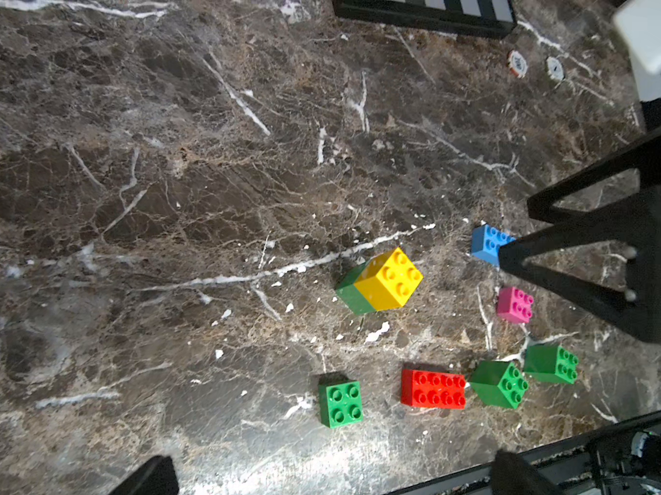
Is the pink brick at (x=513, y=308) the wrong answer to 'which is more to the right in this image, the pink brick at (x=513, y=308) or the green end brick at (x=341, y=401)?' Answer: no
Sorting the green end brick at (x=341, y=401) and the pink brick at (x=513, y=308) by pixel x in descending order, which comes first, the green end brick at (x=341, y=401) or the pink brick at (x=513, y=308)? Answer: the pink brick
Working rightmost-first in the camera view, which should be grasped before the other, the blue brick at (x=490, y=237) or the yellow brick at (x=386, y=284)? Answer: the blue brick
